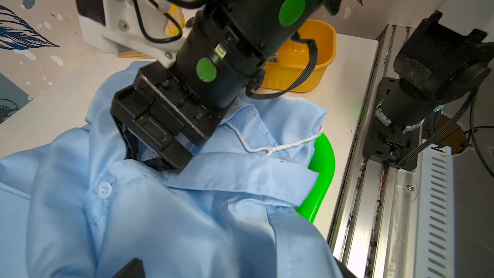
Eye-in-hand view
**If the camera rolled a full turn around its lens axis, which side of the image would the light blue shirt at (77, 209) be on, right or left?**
Left.

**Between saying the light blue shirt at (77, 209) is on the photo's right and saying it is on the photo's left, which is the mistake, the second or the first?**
The first.

